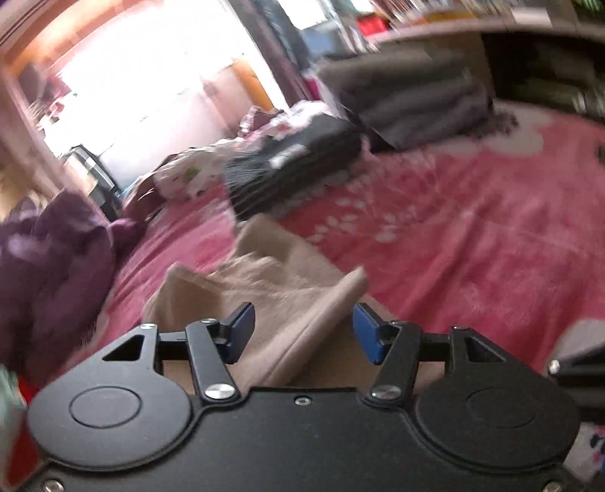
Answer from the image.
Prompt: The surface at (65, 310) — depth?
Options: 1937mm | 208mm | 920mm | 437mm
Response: 437mm

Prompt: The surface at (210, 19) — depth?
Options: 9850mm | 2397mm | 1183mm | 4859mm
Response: 2397mm

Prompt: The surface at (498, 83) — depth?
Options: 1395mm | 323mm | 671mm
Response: 671mm

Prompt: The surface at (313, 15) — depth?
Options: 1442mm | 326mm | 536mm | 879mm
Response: 1442mm

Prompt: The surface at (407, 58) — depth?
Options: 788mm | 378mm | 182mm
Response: 378mm

